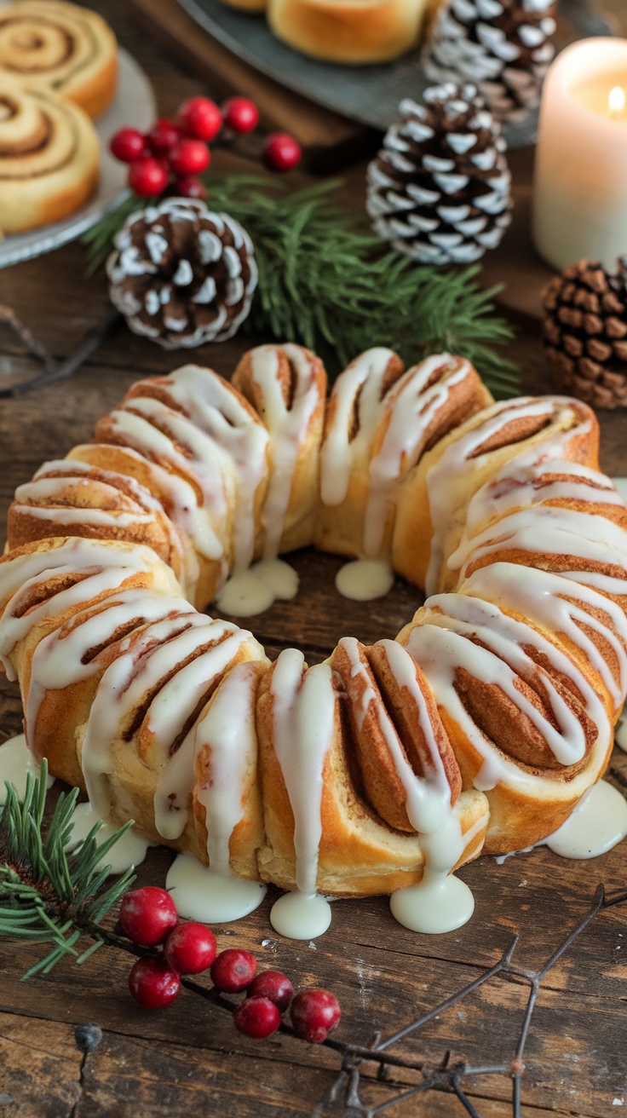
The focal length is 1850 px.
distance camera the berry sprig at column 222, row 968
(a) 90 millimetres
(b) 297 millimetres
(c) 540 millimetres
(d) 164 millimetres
c
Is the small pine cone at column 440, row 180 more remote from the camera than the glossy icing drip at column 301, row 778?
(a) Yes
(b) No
a
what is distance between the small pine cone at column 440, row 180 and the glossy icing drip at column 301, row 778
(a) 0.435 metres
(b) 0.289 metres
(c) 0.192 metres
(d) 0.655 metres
b
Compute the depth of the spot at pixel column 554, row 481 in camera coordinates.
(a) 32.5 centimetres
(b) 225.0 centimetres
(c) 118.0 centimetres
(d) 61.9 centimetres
d
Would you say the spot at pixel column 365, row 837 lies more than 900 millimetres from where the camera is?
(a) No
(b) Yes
a
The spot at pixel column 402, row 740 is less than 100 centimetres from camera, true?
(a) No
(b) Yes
b
